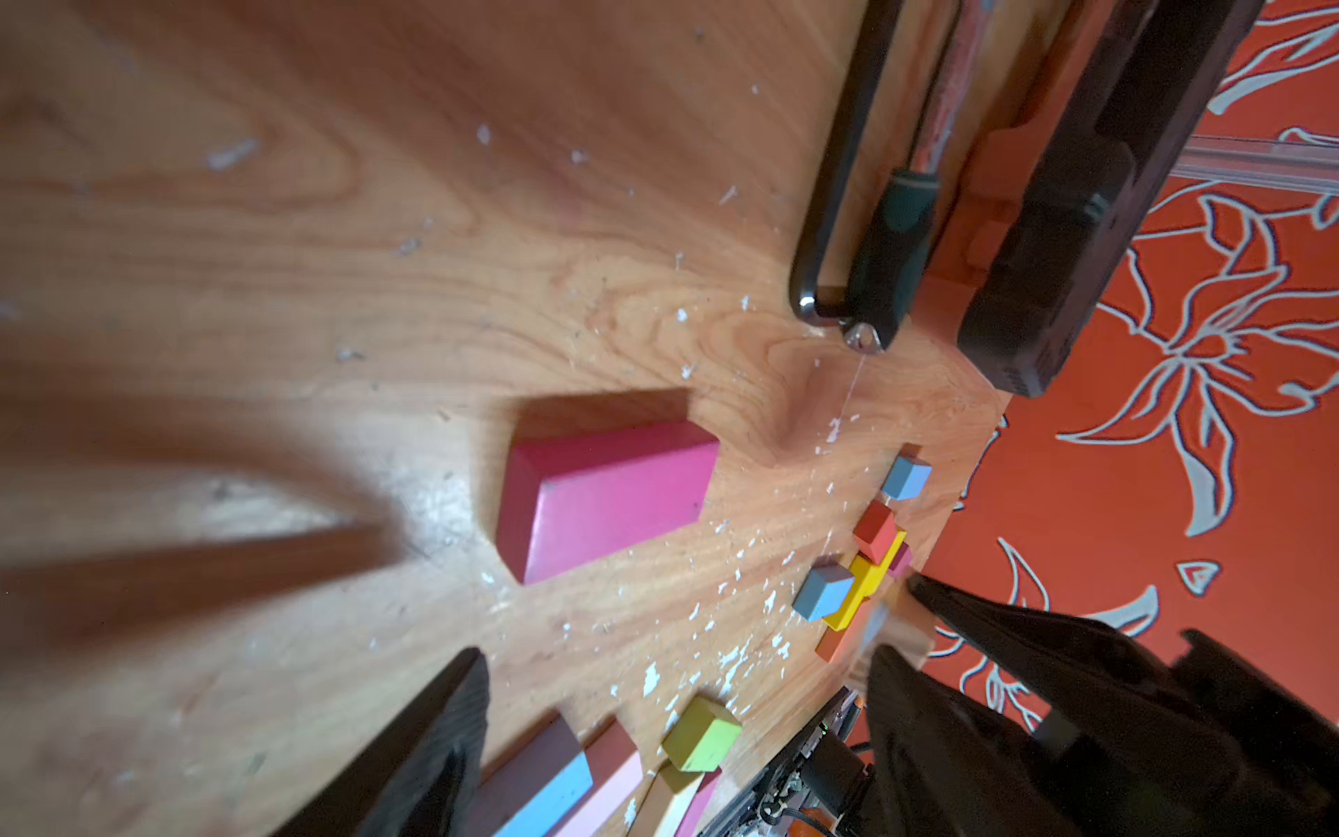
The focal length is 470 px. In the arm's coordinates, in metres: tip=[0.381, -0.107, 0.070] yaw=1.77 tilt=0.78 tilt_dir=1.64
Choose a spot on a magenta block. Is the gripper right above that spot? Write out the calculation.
Magenta block: at (608, 500)
Spot straight below the gripper: (580, 567)
Error right in the picture: about 0.009 m
Error up in the picture: about 0.015 m
Picture right, in the arm's axes = (cos(yaw), sin(yaw)) = (cos(1.77), sin(1.77)) = (-0.198, 0.980)
Picture up, in the arm's axes = (-sin(yaw), cos(yaw)) = (-0.980, -0.198)
Move = error right * picture right + error up * picture up = 0.009 * (-0.198, 0.980) + 0.015 * (-0.980, -0.198) = (-0.016, 0.006) m
Goal = tip + move = (0.381, -0.107) + (-0.016, 0.006) = (0.365, -0.101) m
Length of the move = sqrt((-0.016)^2 + 0.006^2) = 0.017 m
Lined up (within 0.02 m)? 0.017 < 0.02, so yes
